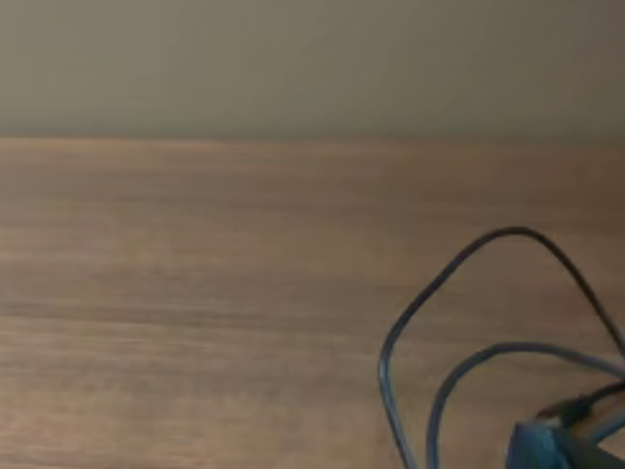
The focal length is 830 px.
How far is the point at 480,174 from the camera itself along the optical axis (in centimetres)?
60.4

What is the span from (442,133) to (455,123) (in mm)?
12

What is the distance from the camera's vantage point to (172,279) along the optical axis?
46.1cm

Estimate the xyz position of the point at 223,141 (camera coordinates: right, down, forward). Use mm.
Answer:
(-68, -71, 627)

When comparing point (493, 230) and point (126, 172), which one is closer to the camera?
point (493, 230)

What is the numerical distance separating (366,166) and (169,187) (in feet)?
0.458

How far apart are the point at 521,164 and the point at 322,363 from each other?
0.275m

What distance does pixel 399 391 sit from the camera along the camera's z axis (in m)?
0.398

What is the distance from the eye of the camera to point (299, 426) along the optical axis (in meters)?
0.371

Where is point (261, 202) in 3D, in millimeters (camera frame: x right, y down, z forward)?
(-34, -21, 544)

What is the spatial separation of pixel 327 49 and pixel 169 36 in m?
0.117

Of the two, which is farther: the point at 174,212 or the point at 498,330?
the point at 174,212

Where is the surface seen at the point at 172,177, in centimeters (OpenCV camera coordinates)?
(-9.7, -4.0, 56.9)

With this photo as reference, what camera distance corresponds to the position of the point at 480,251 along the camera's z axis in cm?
51.4

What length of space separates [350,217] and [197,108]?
0.167 metres

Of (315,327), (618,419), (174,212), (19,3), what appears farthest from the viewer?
(19,3)

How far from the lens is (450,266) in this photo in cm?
49.5

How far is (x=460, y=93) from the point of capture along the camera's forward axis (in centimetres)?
64.9

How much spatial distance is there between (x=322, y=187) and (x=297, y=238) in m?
0.074

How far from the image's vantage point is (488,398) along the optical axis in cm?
40.1

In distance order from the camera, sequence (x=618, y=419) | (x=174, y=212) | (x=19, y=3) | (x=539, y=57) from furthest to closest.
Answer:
(x=539, y=57) → (x=19, y=3) → (x=174, y=212) → (x=618, y=419)

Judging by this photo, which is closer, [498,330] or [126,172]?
[498,330]

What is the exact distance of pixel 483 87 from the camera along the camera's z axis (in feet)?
2.128
